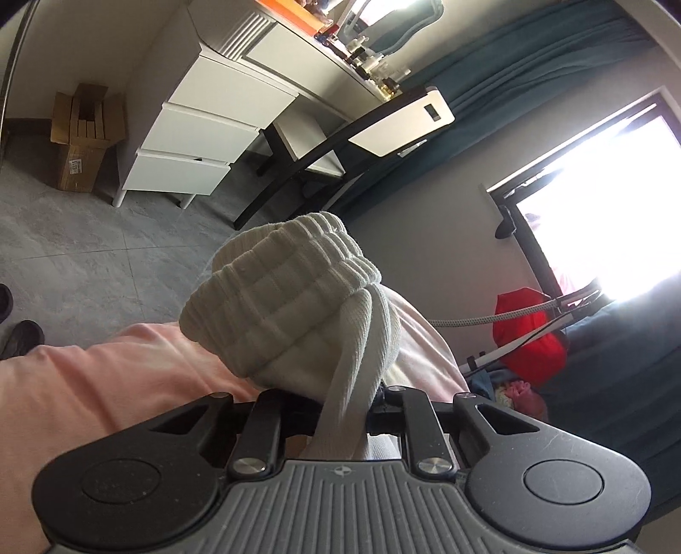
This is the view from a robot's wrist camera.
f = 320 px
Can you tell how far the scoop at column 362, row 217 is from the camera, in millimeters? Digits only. scoop not found
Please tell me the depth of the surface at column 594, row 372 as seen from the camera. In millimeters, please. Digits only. 1173
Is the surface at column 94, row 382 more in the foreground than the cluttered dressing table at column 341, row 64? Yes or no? yes
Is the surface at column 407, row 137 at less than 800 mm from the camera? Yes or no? no
